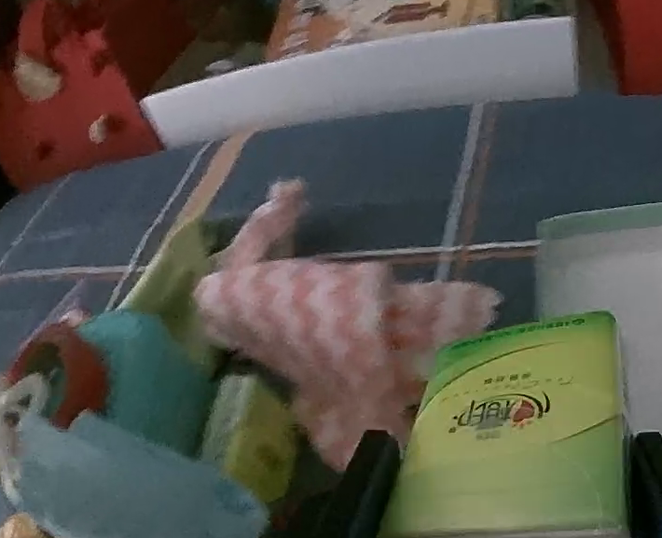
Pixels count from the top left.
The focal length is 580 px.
For this image, determine the depth of pixel (98, 141).
=> 23.9 inches
Tell me the distance between pixel (48, 214) and pixel (48, 448).
=> 17.0 inches
What's the depth of pixel (48, 214) in this frame?
=> 21.1 inches
If you stretched a string from pixel (652, 63) straight to pixel (446, 187), how long would it be?
=> 9.4 inches
